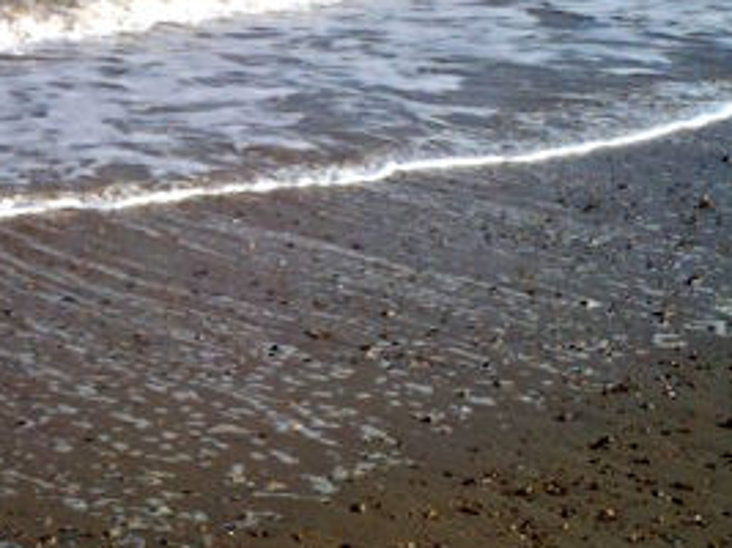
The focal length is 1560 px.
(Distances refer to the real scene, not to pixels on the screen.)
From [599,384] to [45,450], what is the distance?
6.85 feet

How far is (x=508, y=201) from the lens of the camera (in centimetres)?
797

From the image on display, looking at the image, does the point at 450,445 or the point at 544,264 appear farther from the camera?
the point at 544,264

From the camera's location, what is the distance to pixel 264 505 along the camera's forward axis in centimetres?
475

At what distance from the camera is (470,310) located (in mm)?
6473

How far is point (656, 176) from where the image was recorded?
8.61m

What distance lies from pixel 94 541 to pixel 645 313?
2.95m

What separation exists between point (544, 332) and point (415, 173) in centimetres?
221

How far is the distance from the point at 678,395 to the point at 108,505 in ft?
7.34

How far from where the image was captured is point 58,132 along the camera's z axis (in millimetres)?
8780

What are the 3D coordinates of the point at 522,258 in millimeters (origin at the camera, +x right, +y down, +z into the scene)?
(699, -68, 7149)

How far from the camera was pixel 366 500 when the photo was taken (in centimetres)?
486

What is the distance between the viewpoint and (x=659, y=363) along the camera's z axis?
6.10 m

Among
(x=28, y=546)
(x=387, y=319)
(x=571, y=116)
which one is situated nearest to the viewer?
(x=28, y=546)

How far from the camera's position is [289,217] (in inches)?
296

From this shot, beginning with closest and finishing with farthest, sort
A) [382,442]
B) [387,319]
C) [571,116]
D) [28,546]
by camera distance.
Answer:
1. [28,546]
2. [382,442]
3. [387,319]
4. [571,116]

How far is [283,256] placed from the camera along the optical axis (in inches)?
275

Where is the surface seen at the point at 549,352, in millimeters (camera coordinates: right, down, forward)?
(701, 301, 6115)

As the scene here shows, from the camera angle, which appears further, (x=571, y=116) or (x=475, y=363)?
(x=571, y=116)

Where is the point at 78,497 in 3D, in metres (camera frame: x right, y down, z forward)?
(-0.88, 0.68, 4.70)

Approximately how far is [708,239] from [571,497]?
292cm

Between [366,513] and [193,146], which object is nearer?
[366,513]

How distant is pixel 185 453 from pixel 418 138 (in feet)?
14.0
